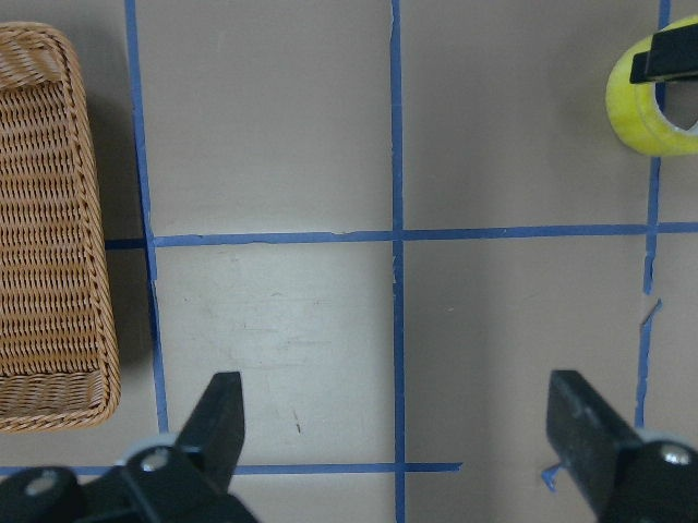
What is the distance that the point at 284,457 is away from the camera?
19.52 inches

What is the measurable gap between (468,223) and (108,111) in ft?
1.157

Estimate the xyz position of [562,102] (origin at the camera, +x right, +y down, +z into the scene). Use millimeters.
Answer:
(193, -146, 466)

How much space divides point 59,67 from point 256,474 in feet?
1.323

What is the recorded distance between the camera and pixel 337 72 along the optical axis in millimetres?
464

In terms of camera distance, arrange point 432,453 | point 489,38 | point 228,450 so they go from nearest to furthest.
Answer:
point 228,450, point 489,38, point 432,453

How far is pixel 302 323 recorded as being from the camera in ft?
1.590

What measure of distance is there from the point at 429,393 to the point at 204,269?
247 mm

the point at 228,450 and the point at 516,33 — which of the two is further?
the point at 516,33

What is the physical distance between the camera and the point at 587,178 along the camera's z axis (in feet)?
1.544

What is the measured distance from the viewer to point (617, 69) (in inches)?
17.50

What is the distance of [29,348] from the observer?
476 mm

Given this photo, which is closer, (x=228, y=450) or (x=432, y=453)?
(x=228, y=450)

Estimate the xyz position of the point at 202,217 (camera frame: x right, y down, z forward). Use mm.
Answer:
(-143, -41, 478)

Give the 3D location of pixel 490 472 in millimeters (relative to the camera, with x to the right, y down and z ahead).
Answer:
(133, 207, 493)

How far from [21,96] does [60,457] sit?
1.140 ft

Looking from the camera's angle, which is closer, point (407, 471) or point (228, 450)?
point (228, 450)

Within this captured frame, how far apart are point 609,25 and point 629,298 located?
0.832 feet

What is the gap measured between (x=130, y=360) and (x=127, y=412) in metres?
0.053

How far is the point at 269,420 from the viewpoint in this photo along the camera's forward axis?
493 mm

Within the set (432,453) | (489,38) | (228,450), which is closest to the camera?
(228,450)

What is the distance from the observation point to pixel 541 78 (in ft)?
1.523

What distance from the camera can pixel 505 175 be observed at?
47.1cm
